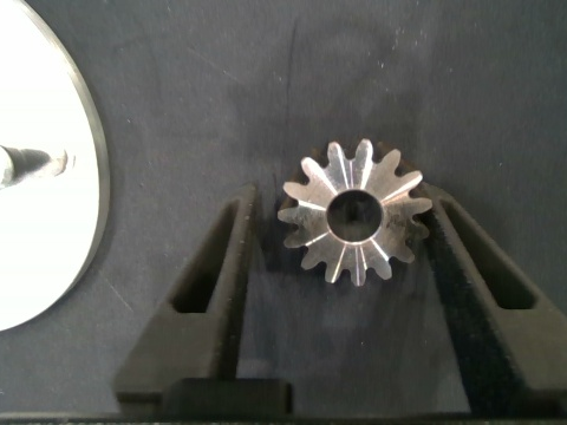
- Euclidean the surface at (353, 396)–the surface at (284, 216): 8.4 cm
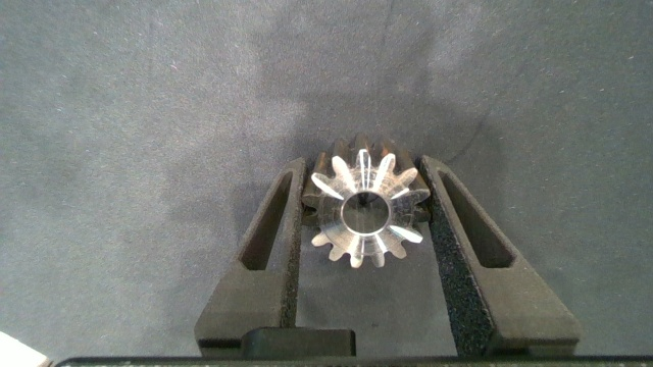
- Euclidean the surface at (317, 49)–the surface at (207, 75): 4.1 cm
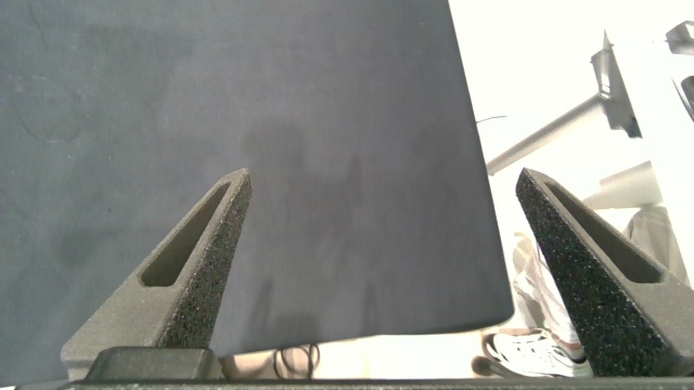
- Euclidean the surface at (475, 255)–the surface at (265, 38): 34.8 cm
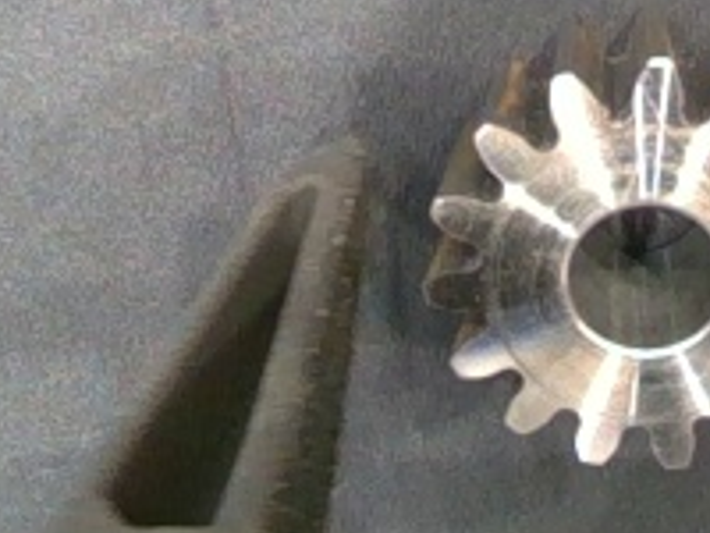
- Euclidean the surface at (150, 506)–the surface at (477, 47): 6.3 cm
